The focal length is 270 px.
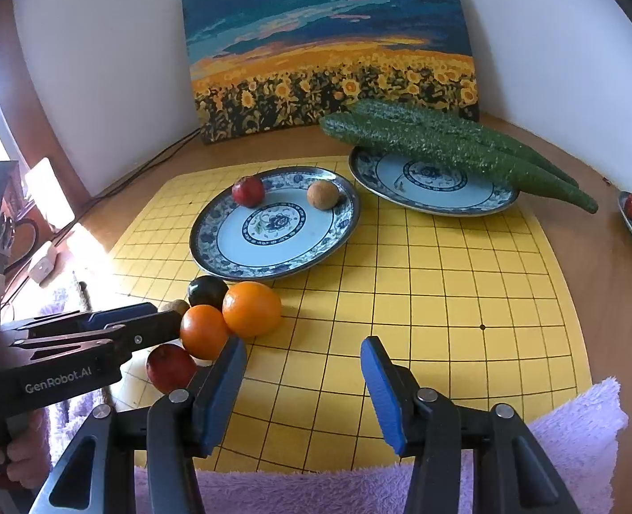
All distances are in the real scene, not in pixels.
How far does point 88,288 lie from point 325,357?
0.907ft

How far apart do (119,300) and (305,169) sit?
0.737ft

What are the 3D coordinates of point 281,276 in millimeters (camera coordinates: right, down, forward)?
(-22, 12, 176)

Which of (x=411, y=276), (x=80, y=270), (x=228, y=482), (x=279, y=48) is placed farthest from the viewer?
(x=279, y=48)

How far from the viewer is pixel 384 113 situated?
0.28 m

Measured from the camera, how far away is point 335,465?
0.11 meters

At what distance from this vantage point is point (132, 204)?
0.35 meters

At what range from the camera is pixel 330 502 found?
0.272ft

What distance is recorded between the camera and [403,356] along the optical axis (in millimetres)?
141

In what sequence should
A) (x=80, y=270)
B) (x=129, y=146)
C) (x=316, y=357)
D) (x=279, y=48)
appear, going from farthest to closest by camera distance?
1. (x=129, y=146)
2. (x=279, y=48)
3. (x=80, y=270)
4. (x=316, y=357)

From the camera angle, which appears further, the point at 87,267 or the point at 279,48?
the point at 279,48

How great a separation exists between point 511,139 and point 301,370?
0.895 ft

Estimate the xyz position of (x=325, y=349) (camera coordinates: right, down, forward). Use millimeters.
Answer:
(6, 53, 152)

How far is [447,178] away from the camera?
0.24m

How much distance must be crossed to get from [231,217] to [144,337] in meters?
0.15

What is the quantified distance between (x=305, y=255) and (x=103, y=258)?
0.869 ft

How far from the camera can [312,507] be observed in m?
0.08

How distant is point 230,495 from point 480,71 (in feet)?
2.05

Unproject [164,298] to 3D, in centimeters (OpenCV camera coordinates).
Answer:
(-12.4, 3.3, 19.9)

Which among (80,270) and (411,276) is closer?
(411,276)

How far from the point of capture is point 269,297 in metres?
0.15

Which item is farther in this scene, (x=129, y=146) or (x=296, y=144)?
(x=129, y=146)

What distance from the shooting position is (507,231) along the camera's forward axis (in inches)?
7.51
